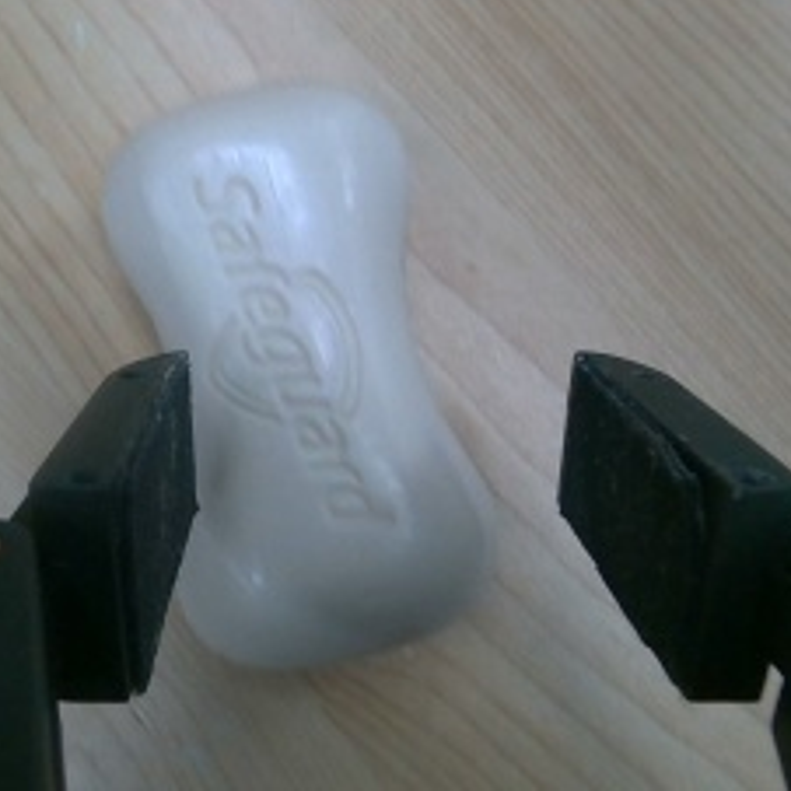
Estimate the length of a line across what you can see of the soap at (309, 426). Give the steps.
Actual size: about 8.9 cm
Endpoints: (242, 94), (356, 656)
Apparent size = sqrt((356 - 242)^2 + (656 - 94)^2) = 573 px
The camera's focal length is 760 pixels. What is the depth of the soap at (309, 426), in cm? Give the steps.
Distance from the camera = focal length * actual size / apparent size = 760 * 8.9 / 573 = 11.8 cm
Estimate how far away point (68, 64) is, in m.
0.149
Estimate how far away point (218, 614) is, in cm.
11.5
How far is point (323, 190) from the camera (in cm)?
11.6
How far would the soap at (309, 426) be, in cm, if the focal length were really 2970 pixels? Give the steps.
Distance from the camera = focal length * actual size / apparent size = 2970 * 8.9 / 573 = 46.1 cm
